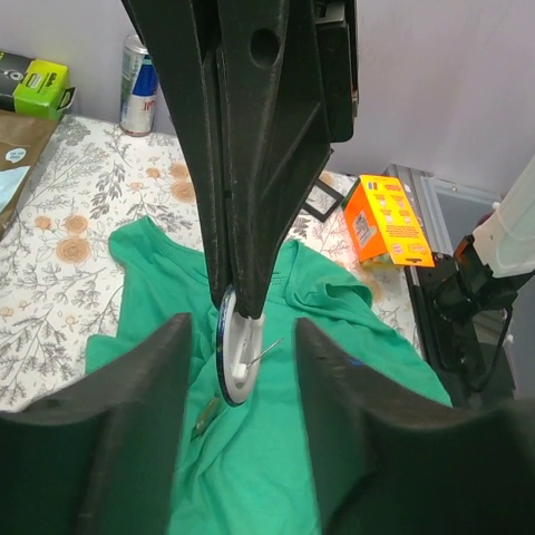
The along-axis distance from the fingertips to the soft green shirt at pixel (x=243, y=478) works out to 37 mm.
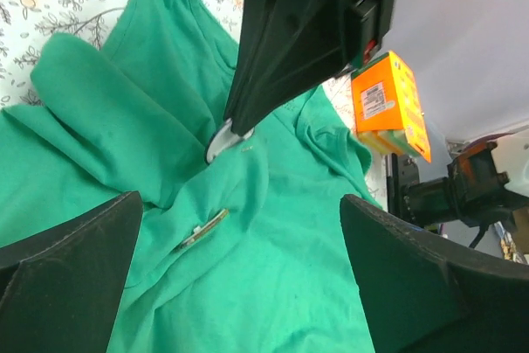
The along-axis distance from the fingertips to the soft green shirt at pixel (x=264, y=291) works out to 12 mm.
